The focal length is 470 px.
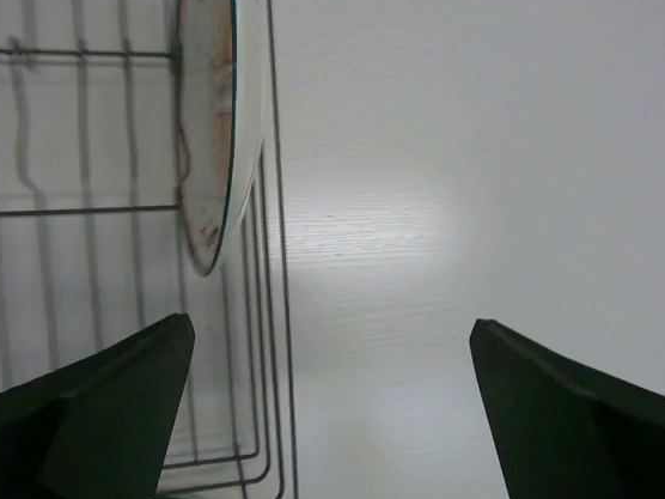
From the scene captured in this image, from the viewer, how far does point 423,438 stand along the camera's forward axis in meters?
0.41

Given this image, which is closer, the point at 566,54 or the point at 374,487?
the point at 374,487

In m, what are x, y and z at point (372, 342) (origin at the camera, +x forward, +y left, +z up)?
(0.393, -0.034, -0.078)

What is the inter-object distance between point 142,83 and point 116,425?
31.6 centimetres

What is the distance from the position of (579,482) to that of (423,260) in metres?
0.32

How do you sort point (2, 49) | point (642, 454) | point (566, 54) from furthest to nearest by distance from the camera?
point (566, 54), point (2, 49), point (642, 454)

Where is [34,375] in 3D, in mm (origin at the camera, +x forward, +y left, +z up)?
(338, 217, -91)

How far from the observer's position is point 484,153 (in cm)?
41.1

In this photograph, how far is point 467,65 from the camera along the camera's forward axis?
0.41m

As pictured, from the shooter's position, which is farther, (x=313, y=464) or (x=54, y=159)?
(x=313, y=464)

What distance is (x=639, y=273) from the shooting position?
0.44m

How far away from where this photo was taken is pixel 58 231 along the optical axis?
0.34 metres

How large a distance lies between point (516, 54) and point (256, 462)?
414 millimetres

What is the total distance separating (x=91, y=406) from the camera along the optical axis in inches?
3.49

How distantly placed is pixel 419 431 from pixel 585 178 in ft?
0.90

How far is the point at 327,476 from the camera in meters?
0.39

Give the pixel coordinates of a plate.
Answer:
(214, 122)

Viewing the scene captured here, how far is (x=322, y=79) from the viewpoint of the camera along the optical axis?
382 mm
